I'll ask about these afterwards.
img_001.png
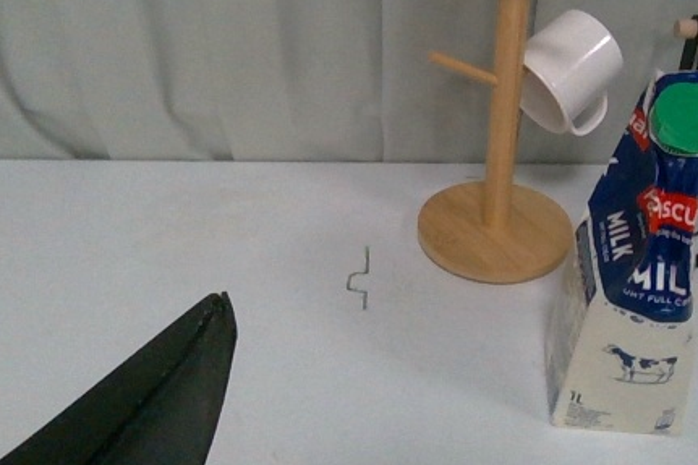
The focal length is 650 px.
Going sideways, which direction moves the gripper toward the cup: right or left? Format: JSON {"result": "right"}
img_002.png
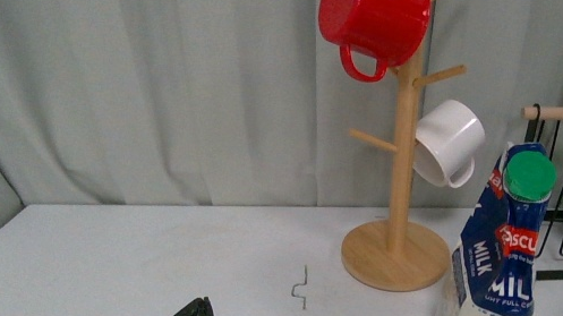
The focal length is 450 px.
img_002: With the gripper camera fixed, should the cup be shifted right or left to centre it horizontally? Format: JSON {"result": "left"}
